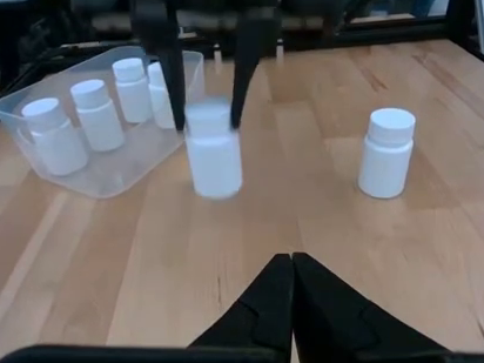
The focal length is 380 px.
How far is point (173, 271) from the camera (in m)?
0.29
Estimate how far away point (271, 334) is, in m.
0.06
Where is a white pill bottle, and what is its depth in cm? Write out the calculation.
Pixel: (214, 155)
Edge pixels: (207, 97), (219, 198)
Apparent span = √((219 - 207)² + (198 - 97)²) = 102 px
Physical span ≈ 7.9 cm
Depth = focal length × physical span / apparent span = 380 × 7.9 / 102 = 29.4 cm
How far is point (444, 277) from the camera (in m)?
0.27
